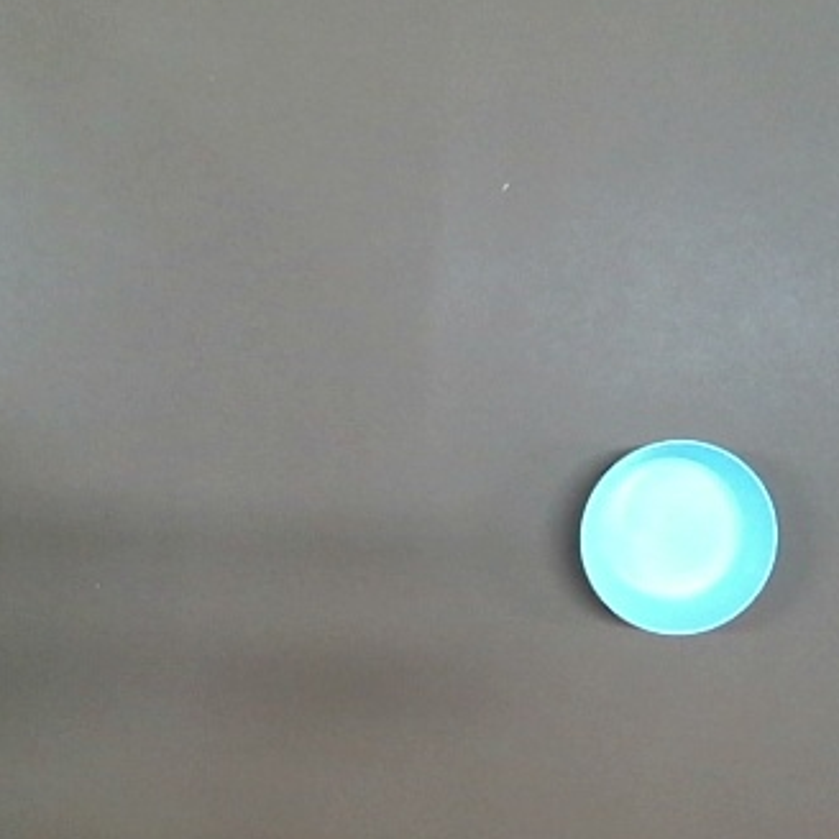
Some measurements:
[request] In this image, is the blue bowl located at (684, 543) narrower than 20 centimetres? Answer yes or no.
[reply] yes
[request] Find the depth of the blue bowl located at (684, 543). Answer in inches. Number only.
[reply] 24.7
